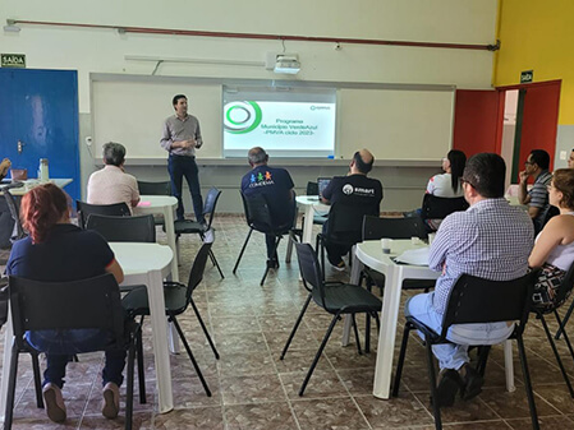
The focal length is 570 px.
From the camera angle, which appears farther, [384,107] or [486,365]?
[384,107]

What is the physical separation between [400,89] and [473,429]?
6.72 meters

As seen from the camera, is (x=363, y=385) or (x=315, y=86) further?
(x=315, y=86)

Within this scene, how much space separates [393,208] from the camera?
9010mm

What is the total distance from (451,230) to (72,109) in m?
6.77

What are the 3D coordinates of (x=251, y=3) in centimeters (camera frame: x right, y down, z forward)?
(-51, -303, 806)

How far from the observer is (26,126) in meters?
7.85

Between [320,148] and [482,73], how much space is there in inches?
112

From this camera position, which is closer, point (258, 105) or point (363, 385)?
point (363, 385)

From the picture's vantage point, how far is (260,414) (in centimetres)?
275

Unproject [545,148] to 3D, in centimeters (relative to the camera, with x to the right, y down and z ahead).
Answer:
(364, -94, 794)

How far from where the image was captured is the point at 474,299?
2421mm

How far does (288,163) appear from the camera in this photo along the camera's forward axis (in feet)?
27.9

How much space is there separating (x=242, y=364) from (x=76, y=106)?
19.1 feet

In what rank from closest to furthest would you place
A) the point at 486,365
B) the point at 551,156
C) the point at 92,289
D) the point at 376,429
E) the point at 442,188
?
the point at 92,289
the point at 376,429
the point at 486,365
the point at 442,188
the point at 551,156

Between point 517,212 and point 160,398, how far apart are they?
188 centimetres

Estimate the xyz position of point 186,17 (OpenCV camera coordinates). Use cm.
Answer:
(-141, -277, 792)

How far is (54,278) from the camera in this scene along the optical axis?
227cm

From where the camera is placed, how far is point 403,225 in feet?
12.5

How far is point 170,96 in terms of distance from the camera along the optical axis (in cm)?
798

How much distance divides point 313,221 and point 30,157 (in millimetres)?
4675

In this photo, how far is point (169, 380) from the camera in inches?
109

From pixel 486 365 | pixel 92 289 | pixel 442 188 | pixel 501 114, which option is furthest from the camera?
pixel 501 114
